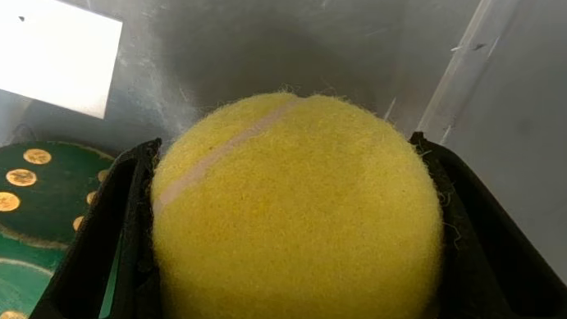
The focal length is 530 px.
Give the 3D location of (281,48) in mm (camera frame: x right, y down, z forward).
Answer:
(-1, -31, 150)

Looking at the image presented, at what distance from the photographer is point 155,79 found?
0.15 metres

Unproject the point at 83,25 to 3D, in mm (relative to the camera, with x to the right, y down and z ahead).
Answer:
(-55, -37, 143)

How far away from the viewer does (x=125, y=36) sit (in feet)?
0.48

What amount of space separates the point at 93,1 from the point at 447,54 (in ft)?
0.32

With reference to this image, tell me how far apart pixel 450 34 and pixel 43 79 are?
11.6cm

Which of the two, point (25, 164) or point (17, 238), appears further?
point (25, 164)

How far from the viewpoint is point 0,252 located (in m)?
0.12

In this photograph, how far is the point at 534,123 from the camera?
4.98 inches

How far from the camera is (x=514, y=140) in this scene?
0.434ft

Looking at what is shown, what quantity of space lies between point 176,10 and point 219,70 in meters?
0.02

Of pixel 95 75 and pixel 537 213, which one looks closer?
pixel 537 213

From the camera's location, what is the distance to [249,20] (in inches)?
5.71

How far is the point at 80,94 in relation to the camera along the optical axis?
0.502 ft

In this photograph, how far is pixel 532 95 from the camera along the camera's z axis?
0.13m

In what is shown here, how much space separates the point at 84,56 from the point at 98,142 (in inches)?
1.10

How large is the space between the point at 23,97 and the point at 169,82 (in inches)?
1.77

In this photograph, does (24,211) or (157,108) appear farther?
(157,108)

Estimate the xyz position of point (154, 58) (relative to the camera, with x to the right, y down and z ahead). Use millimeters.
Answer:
(-37, -29, 149)

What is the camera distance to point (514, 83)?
0.14 metres
